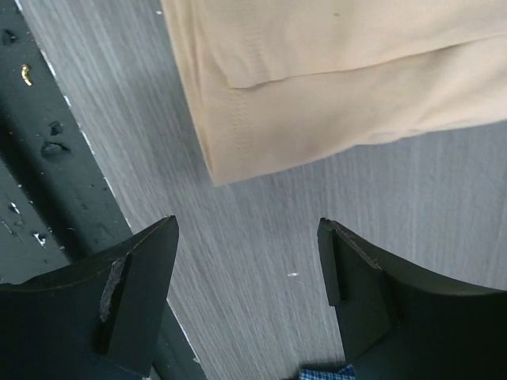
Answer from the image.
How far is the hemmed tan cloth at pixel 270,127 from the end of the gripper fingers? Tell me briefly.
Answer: It's 2 inches.
